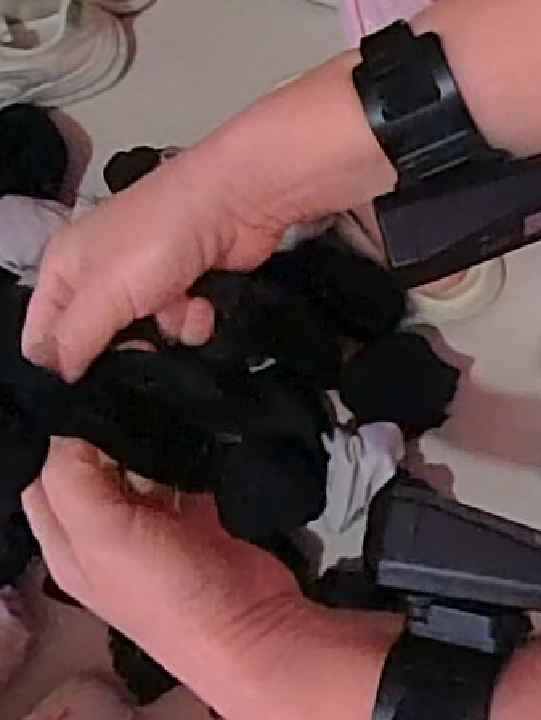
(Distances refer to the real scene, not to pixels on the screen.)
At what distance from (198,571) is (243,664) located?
0.034m

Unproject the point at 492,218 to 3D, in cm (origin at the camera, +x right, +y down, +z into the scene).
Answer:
(8.1, -5.2, 32.9)

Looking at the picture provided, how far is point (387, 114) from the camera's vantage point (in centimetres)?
33.2

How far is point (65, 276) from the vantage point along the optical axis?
382mm

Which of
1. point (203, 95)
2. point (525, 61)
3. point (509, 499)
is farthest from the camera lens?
point (203, 95)

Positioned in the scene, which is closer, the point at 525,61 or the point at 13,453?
the point at 525,61

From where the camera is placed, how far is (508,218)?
0.329 meters

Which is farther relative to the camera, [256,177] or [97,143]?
[97,143]

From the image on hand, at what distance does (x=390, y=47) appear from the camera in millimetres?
339

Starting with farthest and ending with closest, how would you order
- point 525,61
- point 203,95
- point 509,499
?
point 203,95
point 509,499
point 525,61

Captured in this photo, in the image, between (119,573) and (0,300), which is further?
(0,300)

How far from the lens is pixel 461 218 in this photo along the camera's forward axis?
1.084 feet

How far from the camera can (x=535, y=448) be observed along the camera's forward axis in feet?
2.256

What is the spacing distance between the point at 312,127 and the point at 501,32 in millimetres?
79

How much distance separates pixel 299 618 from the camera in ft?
1.118

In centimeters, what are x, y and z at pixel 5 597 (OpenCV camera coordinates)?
(-18.1, 16.0, 66.8)

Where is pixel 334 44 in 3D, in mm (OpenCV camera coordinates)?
(57, -282, 790)

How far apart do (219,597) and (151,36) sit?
23.19 inches

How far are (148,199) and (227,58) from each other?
0.467m

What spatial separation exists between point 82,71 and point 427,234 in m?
0.547

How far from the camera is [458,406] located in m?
0.695

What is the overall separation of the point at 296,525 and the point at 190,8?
456 millimetres

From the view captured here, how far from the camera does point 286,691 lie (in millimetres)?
322
